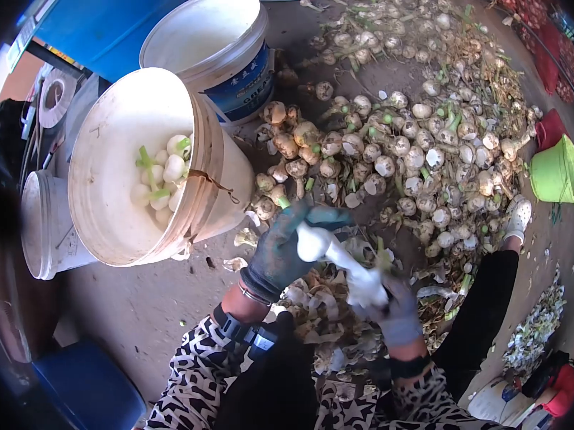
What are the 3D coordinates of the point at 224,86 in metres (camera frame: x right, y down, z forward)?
(-0.128, -0.256, 0.376)

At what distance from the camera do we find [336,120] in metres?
0.558

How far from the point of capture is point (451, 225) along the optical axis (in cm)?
46.2

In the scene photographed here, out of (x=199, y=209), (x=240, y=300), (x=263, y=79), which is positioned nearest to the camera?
(x=199, y=209)

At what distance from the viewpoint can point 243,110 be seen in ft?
1.684

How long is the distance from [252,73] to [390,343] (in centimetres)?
57.5

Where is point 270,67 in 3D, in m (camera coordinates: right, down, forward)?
(-0.043, -0.355, 0.447)

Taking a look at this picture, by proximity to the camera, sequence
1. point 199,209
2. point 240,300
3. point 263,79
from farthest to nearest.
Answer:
point 263,79
point 240,300
point 199,209

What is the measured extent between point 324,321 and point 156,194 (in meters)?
0.484

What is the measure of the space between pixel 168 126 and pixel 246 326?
1.414 feet

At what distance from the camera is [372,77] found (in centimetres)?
55.3

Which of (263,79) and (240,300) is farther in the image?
(263,79)

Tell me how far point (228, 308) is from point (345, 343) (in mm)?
374

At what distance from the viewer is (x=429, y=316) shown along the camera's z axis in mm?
524

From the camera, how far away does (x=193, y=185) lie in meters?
0.230

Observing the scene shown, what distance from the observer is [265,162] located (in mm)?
562

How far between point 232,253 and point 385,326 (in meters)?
0.428

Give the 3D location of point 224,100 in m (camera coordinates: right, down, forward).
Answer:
(-0.141, -0.251, 0.428)

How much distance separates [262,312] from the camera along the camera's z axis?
0.302m

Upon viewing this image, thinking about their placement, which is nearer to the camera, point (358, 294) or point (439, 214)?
point (358, 294)

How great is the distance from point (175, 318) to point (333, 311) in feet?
1.680

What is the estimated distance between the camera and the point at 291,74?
0.524 metres
